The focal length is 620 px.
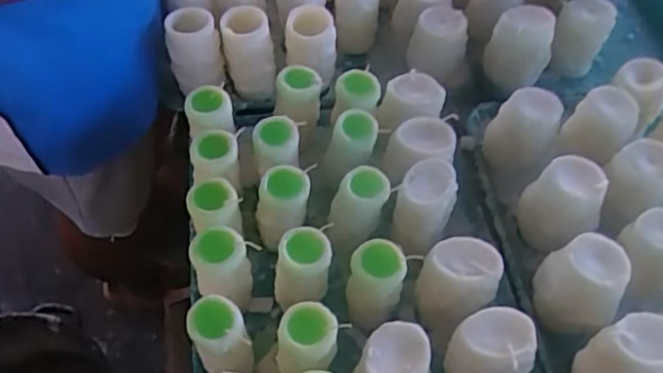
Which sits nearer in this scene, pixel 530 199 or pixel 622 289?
pixel 622 289

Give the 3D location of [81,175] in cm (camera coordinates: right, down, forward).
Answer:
(-31.5, -1.4, 78.5)

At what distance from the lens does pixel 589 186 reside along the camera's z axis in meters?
0.650

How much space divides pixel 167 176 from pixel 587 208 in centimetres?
119.2

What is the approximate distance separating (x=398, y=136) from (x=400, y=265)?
0.175 m

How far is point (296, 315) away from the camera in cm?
56.7

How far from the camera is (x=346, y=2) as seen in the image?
2.799 ft

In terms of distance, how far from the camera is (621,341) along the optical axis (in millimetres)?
548

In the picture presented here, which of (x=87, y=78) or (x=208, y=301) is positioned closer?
(x=208, y=301)

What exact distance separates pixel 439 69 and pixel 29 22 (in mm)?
496

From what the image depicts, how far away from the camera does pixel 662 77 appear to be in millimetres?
750

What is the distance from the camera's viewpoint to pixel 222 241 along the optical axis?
60.4cm

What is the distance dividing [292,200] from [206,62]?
27.6cm

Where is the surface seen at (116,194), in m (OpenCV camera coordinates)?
(-0.331, 0.013, 0.959)

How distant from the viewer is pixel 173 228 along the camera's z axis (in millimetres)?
1374

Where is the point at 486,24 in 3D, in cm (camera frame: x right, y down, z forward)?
(21.6, -22.6, 86.7)

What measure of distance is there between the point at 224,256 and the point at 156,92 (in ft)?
1.074

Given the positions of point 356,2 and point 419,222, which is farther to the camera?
point 356,2

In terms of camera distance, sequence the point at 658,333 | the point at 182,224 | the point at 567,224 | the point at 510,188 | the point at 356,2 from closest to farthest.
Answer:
1. the point at 658,333
2. the point at 567,224
3. the point at 510,188
4. the point at 356,2
5. the point at 182,224

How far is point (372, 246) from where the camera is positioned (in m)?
0.597

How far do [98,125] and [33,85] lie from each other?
0.316ft

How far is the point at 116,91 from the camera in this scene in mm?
750

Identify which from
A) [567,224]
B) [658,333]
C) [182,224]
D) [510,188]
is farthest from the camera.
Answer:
[182,224]
